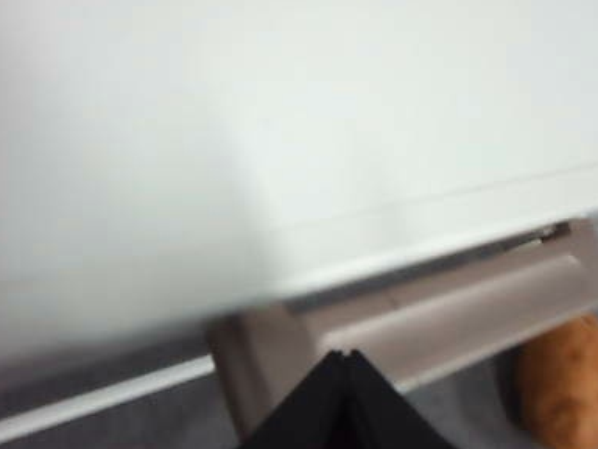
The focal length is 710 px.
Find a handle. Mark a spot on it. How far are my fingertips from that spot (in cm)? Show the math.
Where the fingertips would meet: pixel (349, 402), depth ≈ 12.3 cm
Handle: pixel (457, 309), depth ≈ 17.5 cm
Ahead = object depth − fingertip depth = 17.5 − 12.3 = 5.2 cm
Right of the fingertips ≈ 2.7 cm
Down from the fingertips ≈ -1.0 cm
Distance = √(ahead² + right² + down²) = √(5.2² + 2.7² + (-1.0)²) = 5.9 cm
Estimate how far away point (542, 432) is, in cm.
41.3
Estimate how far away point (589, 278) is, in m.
0.21
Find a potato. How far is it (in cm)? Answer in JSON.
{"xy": [570, 387], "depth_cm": 40.3}
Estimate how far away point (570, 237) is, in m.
0.21
